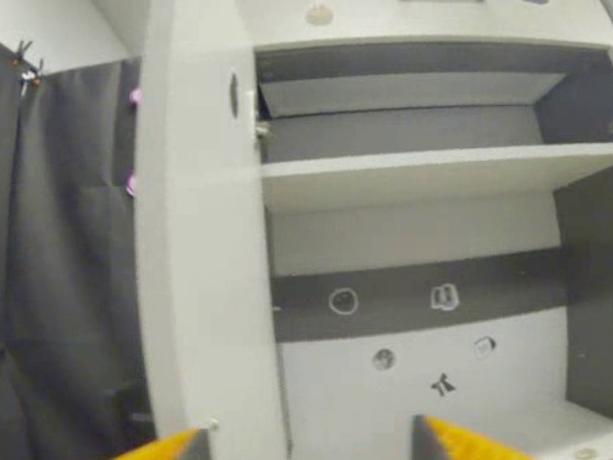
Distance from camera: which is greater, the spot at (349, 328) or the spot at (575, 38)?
The spot at (349, 328)
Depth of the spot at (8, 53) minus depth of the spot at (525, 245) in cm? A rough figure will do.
33 cm
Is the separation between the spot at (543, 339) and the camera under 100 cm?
Yes
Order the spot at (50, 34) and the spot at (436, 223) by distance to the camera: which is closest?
The spot at (436, 223)
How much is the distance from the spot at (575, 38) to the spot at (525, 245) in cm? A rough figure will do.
36 cm
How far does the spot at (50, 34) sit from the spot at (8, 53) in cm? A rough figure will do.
91 cm
